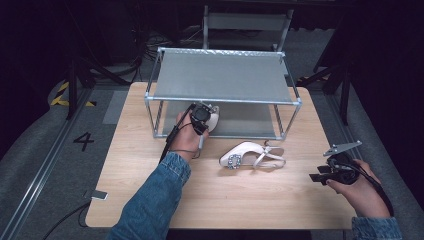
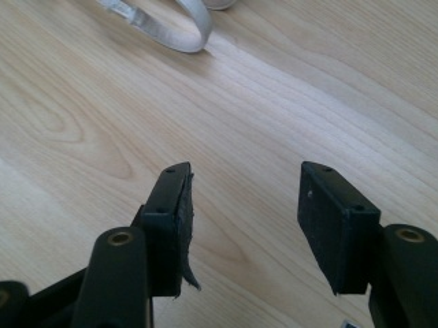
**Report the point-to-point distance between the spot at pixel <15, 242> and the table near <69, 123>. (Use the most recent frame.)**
My estimate is 7.3cm.

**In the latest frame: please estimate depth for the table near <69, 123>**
Its depth is about 17.5cm.

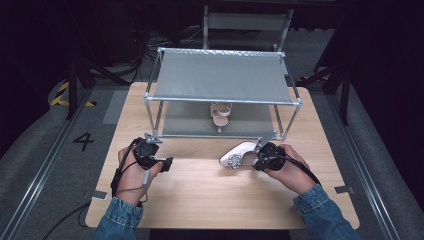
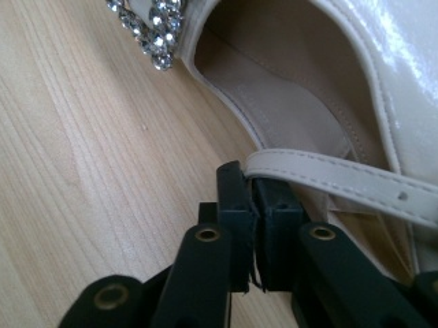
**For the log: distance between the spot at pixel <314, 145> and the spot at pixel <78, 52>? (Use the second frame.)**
15.3cm

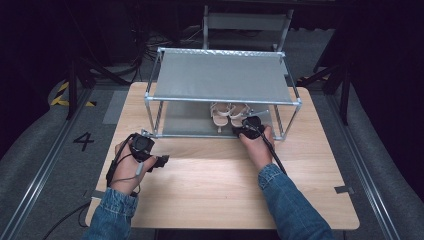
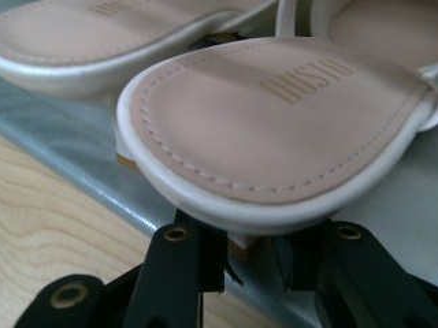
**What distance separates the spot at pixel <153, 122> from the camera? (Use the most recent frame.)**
It's 5.9cm away.

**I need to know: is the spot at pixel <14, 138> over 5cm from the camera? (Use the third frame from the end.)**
yes

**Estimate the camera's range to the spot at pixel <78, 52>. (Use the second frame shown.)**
18.2cm.

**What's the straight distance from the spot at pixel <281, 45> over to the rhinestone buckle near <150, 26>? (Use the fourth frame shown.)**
Roughly 5.2cm in a straight line.

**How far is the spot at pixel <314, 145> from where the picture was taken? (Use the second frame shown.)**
I'd estimate 17.1cm.

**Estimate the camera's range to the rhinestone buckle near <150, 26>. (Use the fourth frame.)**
It's 10.0cm away.

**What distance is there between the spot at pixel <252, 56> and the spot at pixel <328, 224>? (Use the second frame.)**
I get 13.0cm.

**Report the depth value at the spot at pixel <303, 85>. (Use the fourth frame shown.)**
Looks like 12.2cm.

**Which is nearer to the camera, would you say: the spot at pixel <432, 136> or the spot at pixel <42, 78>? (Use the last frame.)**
The spot at pixel <42, 78> is the nearer one.

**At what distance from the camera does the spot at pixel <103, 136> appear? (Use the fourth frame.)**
It's roughly 13.4cm from the lens.

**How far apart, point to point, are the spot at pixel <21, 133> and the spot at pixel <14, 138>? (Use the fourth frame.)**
Looks like 0.4cm.

